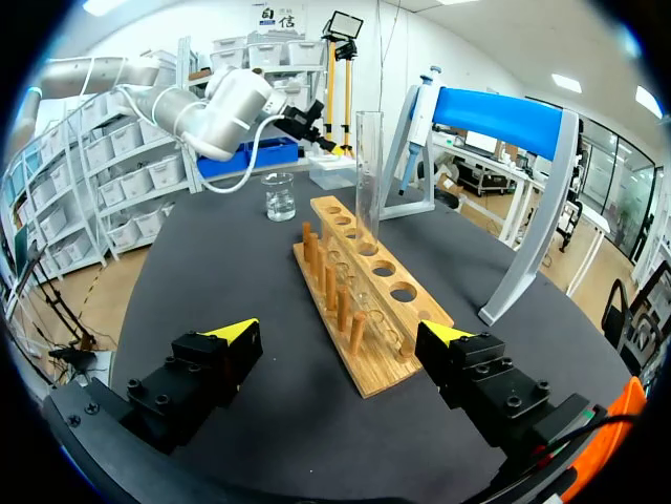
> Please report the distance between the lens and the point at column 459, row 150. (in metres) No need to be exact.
1.60
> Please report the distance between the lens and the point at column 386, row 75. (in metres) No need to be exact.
2.04
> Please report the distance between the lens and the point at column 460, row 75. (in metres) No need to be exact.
2.31
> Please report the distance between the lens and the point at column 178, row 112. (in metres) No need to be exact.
0.28
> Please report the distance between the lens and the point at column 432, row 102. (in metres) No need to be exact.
0.27
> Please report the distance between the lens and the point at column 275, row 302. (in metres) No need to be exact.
0.26
